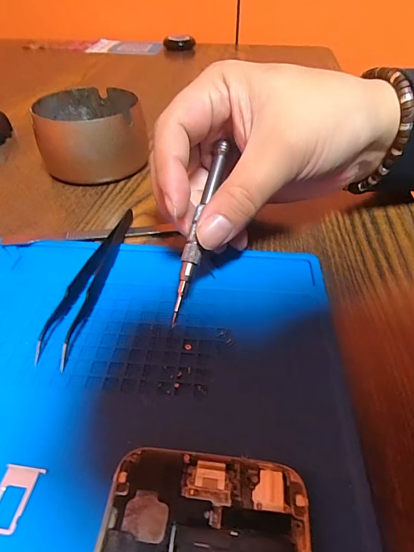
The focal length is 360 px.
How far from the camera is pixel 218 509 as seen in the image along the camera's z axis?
12.0cm

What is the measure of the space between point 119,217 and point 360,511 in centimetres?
21.2

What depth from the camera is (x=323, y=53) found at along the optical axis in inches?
26.27

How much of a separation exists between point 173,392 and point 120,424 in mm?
25

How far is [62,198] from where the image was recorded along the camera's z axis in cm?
27.4

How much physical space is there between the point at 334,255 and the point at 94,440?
169 mm

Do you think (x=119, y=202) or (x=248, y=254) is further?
(x=119, y=202)

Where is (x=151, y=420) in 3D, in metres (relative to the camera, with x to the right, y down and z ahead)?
(-0.023, 0.059, 0.146)

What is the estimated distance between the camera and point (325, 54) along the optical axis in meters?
0.664

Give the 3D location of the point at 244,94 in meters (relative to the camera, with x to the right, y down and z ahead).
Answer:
(0.019, -0.092, 0.181)

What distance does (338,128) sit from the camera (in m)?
0.173

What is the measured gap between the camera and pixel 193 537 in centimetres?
11.3

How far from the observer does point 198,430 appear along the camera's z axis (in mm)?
143

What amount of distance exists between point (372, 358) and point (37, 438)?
0.150 m

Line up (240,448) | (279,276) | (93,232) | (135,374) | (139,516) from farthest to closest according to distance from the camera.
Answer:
(93,232)
(279,276)
(135,374)
(240,448)
(139,516)

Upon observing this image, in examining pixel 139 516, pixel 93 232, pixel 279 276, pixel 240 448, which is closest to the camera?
pixel 139 516

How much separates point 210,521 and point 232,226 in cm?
12.2

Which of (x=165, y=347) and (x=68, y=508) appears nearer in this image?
(x=68, y=508)

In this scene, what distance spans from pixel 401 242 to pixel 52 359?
22.0 cm

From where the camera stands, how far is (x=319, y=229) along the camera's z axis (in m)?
0.245

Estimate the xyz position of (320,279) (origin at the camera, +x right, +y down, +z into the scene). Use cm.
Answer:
(6.5, 0.2, 20.6)

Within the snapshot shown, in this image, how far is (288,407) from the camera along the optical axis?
153mm

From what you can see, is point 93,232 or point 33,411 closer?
point 33,411
